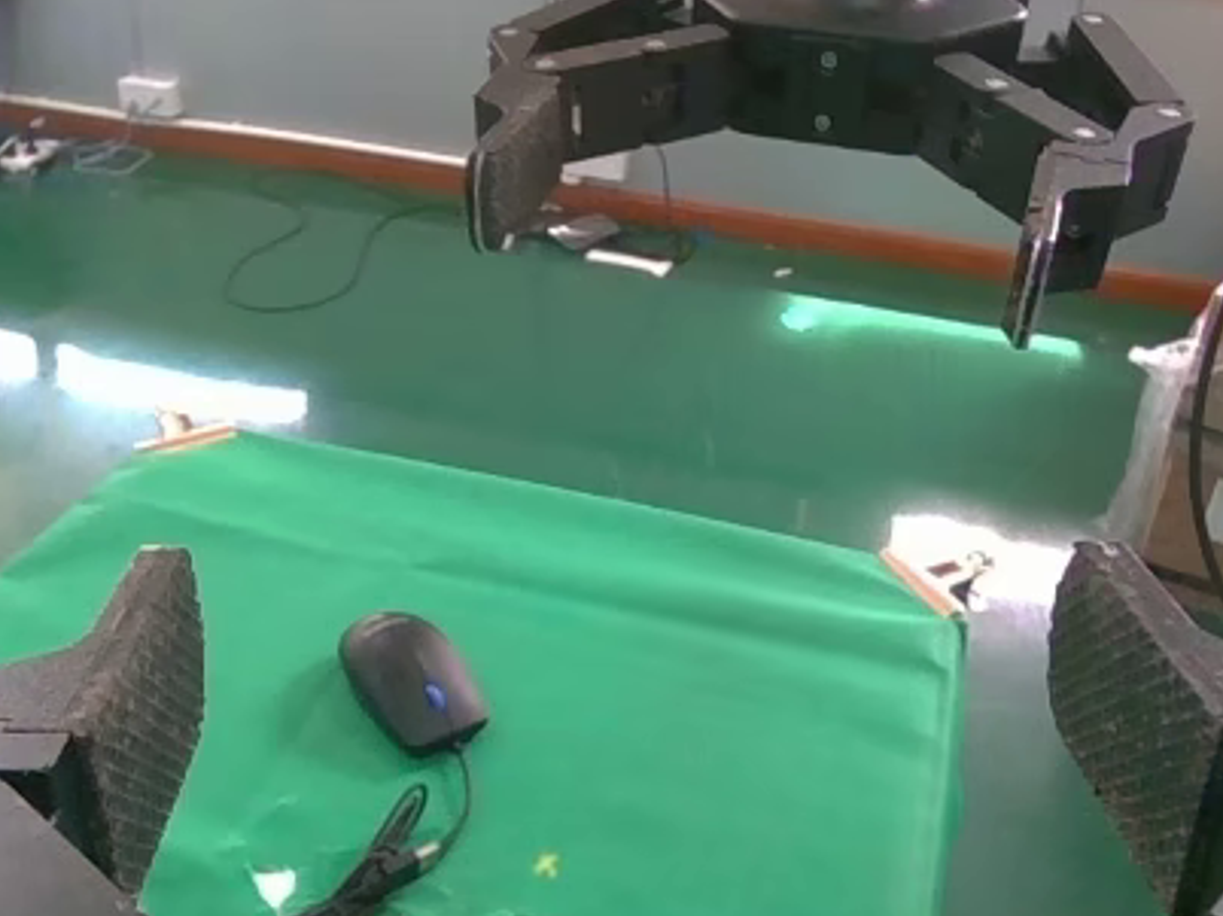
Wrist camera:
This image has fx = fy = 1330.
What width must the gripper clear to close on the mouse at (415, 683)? Best guess: 6 centimetres.
